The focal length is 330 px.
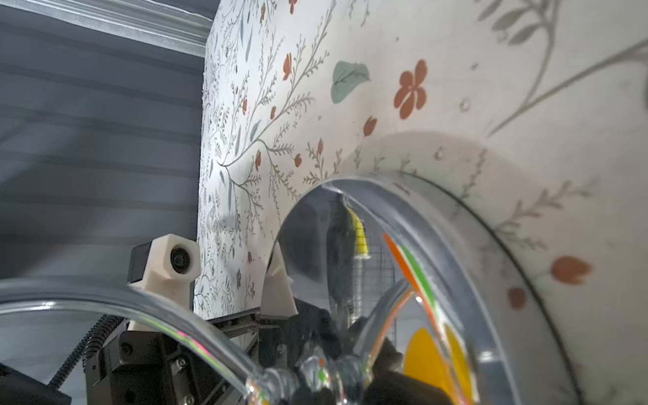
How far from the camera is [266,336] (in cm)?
18.5

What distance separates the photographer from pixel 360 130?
13.9 centimetres

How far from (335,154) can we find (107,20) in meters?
0.571

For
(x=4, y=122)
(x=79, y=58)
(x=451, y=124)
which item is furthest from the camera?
(x=79, y=58)

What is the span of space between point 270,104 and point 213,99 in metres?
0.272

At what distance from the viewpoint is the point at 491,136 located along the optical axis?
0.282ft

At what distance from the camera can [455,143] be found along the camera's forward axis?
9.6 cm

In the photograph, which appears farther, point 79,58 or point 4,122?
point 79,58

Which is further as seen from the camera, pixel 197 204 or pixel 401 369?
pixel 197 204

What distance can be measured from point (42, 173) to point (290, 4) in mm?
487

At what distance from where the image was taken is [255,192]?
0.877 ft

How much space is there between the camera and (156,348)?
7.71 inches

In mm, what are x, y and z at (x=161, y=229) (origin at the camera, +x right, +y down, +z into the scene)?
(-280, 45, 562)

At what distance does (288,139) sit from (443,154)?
0.420ft

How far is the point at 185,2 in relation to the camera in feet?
1.797

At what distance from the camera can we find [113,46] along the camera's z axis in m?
0.543

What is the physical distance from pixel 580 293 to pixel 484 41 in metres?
0.062

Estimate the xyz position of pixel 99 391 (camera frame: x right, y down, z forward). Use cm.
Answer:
(-12.1, 9.6, 17.3)

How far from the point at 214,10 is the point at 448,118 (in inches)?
23.02

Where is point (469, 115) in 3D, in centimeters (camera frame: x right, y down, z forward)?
(3.9, -2.2, 9.2)

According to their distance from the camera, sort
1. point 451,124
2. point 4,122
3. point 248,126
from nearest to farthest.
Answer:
point 451,124, point 248,126, point 4,122

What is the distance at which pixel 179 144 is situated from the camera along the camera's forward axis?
0.583 m

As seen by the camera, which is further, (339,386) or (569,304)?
(339,386)
